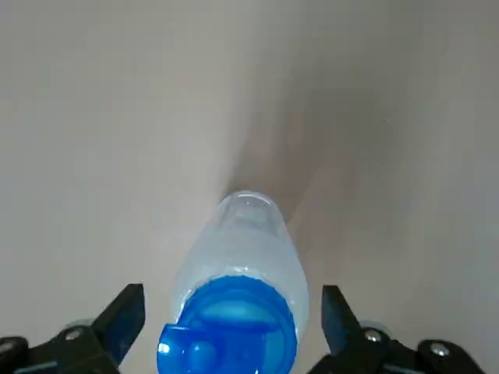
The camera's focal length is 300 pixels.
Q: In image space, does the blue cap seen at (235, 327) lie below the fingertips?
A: yes
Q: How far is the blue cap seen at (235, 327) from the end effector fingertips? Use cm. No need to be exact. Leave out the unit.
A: 2
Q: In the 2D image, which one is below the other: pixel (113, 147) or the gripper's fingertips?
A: the gripper's fingertips
